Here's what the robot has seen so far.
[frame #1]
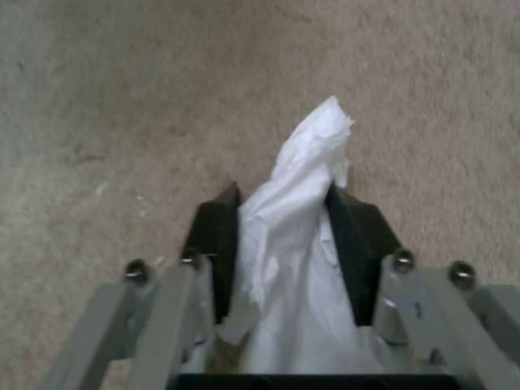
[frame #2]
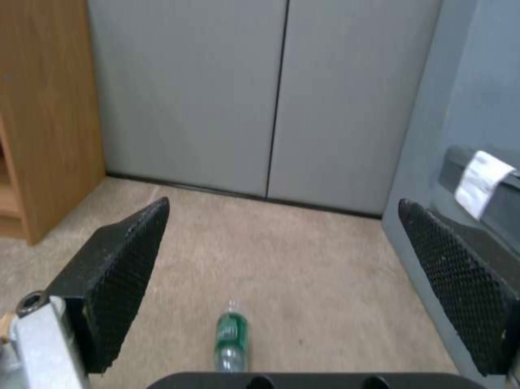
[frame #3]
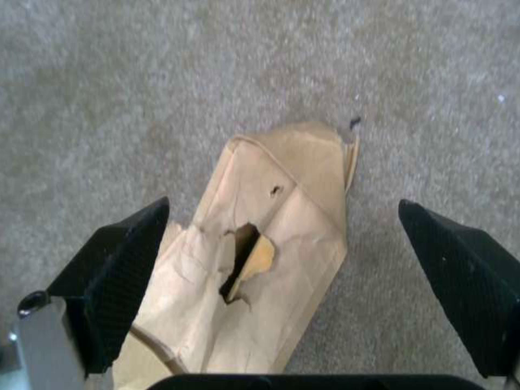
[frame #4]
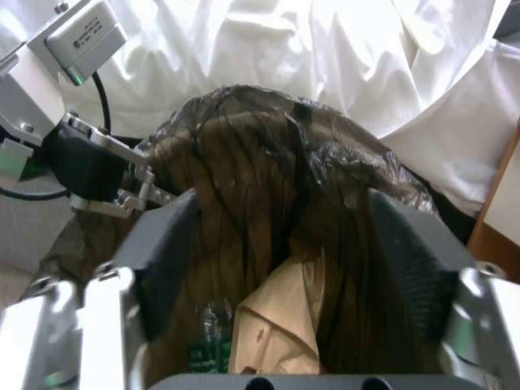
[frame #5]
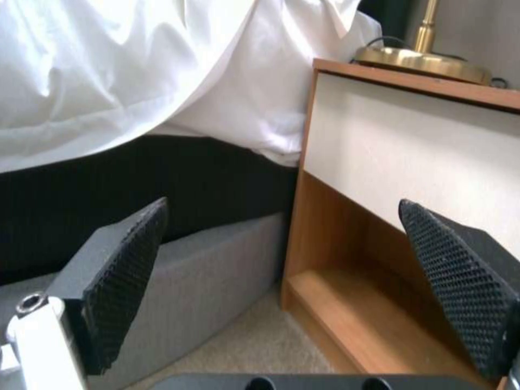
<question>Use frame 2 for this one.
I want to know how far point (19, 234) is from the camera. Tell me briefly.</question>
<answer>The depth of point (19, 234) is 501 mm.</answer>
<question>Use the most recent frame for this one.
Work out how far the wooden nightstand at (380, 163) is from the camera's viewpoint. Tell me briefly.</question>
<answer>The depth of the wooden nightstand at (380, 163) is 383 mm.</answer>
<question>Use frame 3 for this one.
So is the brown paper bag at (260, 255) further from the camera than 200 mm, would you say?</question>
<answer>no</answer>
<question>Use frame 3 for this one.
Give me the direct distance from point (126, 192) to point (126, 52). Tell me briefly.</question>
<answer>From point (126, 192) to point (126, 52) it is 120 mm.</answer>
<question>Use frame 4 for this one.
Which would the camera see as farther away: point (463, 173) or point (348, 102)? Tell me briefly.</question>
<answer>Comparing point (463, 173) with point (348, 102), the object at greater depth is point (463, 173).</answer>
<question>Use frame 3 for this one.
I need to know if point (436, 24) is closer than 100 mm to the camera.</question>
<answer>no</answer>
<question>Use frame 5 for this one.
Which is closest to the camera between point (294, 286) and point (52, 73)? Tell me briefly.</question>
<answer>The nearer to the camera, of point (294, 286) and point (52, 73), is point (52, 73).</answer>
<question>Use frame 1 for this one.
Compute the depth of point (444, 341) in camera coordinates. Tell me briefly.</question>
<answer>The distance between the lens and point (444, 341) is 66 mm.</answer>
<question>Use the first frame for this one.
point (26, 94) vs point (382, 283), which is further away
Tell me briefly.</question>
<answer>Out of point (26, 94) and point (382, 283), the one further from the camera is point (26, 94).</answer>
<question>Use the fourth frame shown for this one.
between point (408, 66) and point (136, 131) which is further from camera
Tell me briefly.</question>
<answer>As for point (408, 66) and point (136, 131), the farther away is point (136, 131).</answer>
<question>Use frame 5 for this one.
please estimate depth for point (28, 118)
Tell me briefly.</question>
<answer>Seen from the camera, point (28, 118) lies at a depth of 230 mm.</answer>
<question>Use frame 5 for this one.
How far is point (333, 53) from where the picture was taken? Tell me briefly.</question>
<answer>The depth of point (333, 53) is 482 mm.</answer>
